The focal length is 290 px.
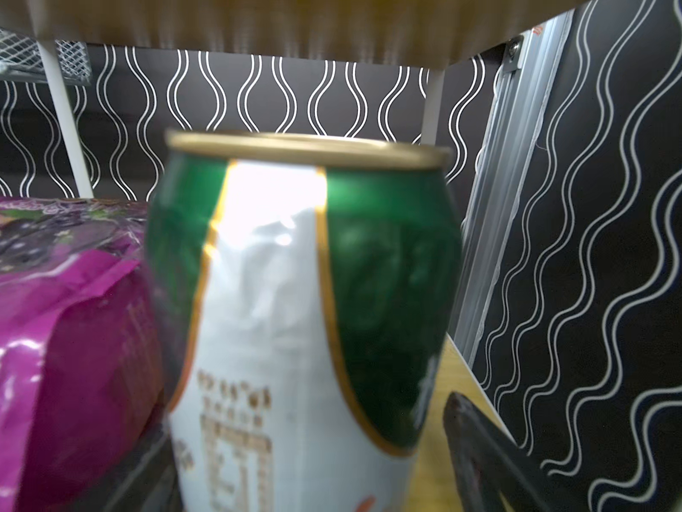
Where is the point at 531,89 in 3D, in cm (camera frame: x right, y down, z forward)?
(19.3, -15.9, 29.9)

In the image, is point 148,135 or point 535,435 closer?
point 535,435

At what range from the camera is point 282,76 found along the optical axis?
31.7 centimetres

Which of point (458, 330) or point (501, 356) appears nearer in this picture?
point (501, 356)

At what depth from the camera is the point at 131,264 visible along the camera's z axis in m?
0.101

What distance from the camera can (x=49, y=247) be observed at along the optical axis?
11.2 cm

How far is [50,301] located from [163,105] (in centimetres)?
33.1

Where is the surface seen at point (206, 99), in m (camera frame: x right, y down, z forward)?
(-0.158, -0.172, 0.320)

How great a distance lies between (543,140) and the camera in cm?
30.0

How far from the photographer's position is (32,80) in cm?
20.8

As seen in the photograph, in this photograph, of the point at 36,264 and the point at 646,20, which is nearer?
the point at 36,264

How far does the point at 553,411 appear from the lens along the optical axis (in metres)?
0.277

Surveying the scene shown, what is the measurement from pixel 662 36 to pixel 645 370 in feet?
0.678

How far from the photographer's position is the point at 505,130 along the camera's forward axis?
32.1 centimetres

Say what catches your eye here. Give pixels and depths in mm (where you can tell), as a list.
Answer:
- glossy purple pouch (17, 332): 64 mm
- drink can (283, 274)

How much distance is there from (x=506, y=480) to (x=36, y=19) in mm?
283

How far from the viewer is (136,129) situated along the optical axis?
0.327m

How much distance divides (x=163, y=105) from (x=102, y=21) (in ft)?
0.625
